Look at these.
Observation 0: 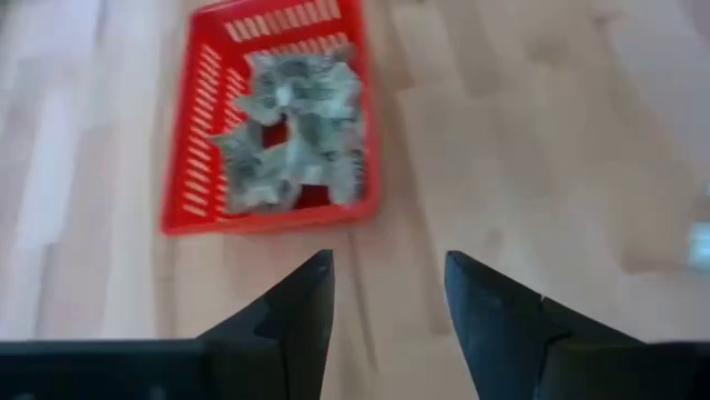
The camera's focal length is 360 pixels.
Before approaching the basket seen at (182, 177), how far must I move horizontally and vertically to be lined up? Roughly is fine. 11 cm to the left and 0 cm up
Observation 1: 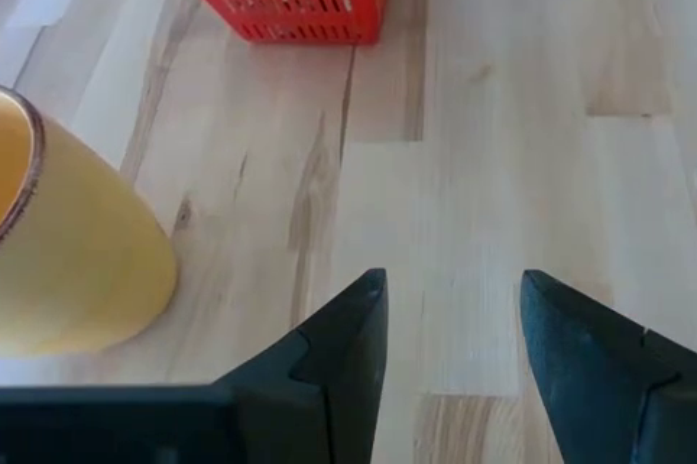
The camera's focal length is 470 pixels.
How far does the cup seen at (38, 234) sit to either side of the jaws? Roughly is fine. 13 cm to the left
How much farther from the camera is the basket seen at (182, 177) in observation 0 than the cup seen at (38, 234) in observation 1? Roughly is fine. 5 cm
